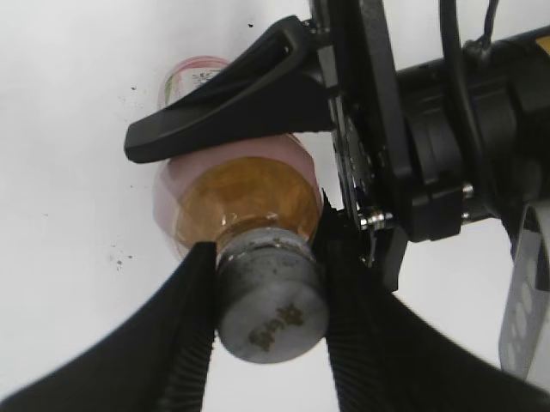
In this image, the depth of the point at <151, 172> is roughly 0.31 meters.
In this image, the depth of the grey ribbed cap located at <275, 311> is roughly 0.10 meters.
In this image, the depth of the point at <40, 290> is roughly 0.33 meters.
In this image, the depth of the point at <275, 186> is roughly 0.13 meters.
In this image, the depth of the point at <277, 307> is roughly 0.10 meters.
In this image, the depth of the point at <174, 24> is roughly 0.27 meters.
